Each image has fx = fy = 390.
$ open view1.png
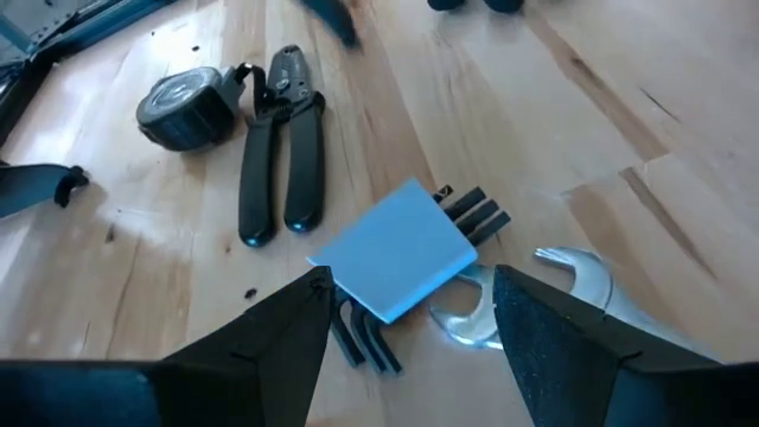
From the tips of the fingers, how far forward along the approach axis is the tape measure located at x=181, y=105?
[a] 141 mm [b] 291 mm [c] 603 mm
[a] 141 mm
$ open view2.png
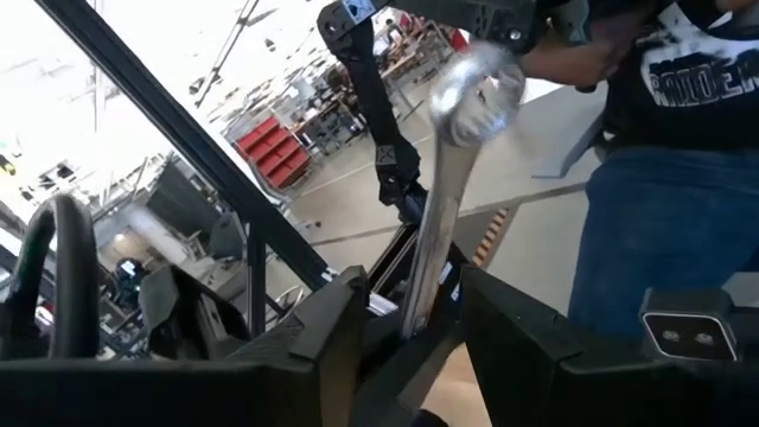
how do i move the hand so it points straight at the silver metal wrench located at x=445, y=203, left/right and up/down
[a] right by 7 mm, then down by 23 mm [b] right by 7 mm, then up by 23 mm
[b] right by 7 mm, then up by 23 mm
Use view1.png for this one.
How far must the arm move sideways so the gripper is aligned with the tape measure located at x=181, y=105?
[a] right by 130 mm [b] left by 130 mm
[b] left by 130 mm
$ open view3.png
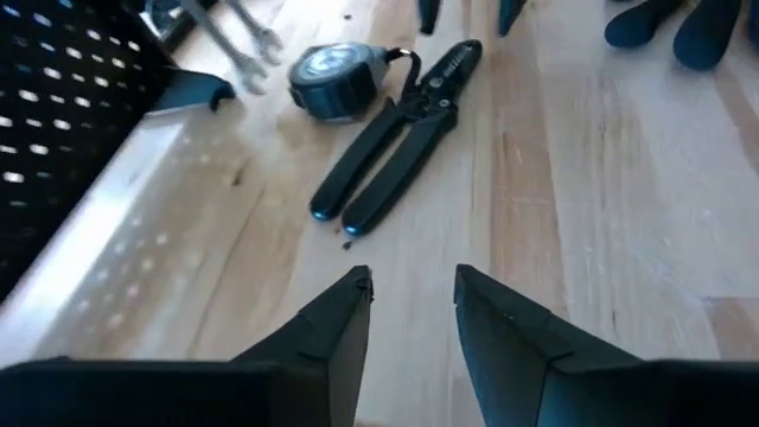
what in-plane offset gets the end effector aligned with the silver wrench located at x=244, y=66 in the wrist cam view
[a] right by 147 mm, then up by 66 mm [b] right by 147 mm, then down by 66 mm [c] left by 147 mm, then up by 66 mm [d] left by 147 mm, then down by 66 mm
[c] left by 147 mm, then up by 66 mm
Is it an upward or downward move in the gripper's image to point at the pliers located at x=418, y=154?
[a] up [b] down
[a] up
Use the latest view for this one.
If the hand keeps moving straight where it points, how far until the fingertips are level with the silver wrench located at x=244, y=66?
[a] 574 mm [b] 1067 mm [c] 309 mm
[c] 309 mm
